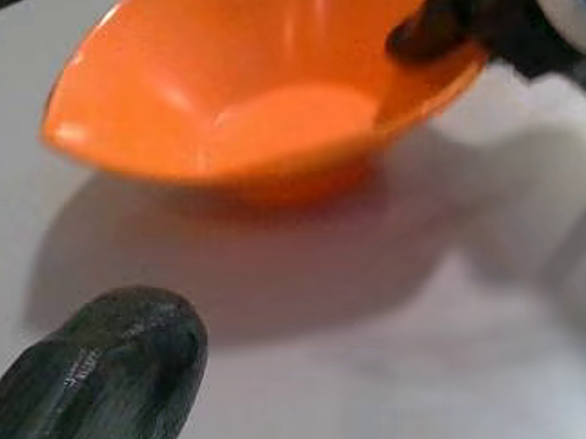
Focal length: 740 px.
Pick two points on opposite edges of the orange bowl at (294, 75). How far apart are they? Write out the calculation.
True size ≈ 18.1 cm
Edges: (48, 103), (482, 55)
Apparent size = √((482 - 48)² + (103 - 55)²) = 437 px
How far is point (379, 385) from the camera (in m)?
0.227
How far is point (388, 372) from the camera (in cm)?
23.0
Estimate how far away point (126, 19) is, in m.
0.357
